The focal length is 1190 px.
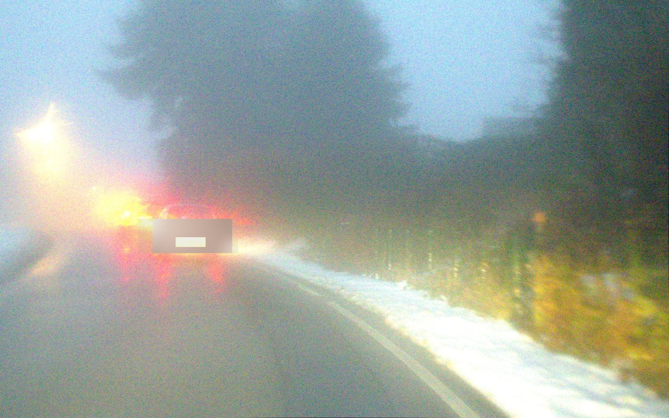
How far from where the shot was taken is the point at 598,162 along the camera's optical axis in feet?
35.5

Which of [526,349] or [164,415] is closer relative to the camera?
[164,415]

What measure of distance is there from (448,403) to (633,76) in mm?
3960

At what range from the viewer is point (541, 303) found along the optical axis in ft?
39.7

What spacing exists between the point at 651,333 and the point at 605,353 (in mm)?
807

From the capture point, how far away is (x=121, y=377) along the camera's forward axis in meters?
9.99

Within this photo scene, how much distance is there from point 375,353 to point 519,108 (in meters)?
3.51

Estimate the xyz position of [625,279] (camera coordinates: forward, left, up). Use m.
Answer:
(10.47, -2.57, -0.66)

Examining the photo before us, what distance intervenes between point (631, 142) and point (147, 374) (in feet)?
14.5

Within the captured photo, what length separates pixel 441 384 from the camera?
31.0ft

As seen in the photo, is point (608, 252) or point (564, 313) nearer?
point (608, 252)

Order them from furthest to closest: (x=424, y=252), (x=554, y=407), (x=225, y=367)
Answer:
(x=424, y=252) > (x=225, y=367) > (x=554, y=407)

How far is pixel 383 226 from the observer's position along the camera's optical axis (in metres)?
26.5

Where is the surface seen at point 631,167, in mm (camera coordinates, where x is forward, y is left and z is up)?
(8649, -2166, 272)

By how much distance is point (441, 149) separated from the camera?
1293 inches

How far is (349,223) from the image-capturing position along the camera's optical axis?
32.3m

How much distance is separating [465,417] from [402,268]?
41.5 feet

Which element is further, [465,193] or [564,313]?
[465,193]

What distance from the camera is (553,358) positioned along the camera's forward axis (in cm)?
1108

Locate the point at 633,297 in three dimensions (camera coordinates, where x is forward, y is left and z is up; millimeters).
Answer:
(9845, -2481, -760)

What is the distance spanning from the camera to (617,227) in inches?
413

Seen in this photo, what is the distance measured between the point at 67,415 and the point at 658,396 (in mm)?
4355

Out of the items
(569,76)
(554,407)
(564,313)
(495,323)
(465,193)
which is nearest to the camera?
(554,407)
